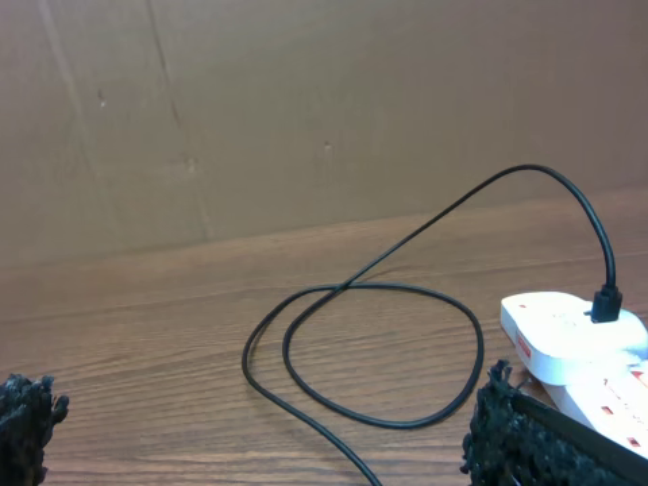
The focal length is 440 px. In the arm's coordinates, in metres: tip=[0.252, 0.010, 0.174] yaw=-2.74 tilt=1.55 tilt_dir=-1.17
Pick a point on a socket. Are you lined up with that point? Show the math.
Socket: at (587, 358)
Going straight down, the gripper lands: below the image
Error right in the image ≈ 0.173 m
Error up in the image ≈ 0.137 m
Image right, in the arm's axes = (cos(yaw), sin(yaw)) = (cos(-2.74), sin(-2.74)) = (-0.920, -0.391)
Image up, in the arm's axes = (-sin(yaw), cos(yaw)) = (0.391, -0.920)
Move = error right * image right + error up * image up = 0.173 * (-0.920, -0.391) + 0.137 * (0.391, -0.920) = (-0.106, -0.194) m
New position = tip + move = (0.252, 0.010) + (-0.106, -0.194) = (0.146, -0.184) m
Distance to move = sqrt((-0.106)^2 + (-0.194)^2) = 0.221 m
Lined up (within 0.02 m)? 0.221 >= 0.02, so no
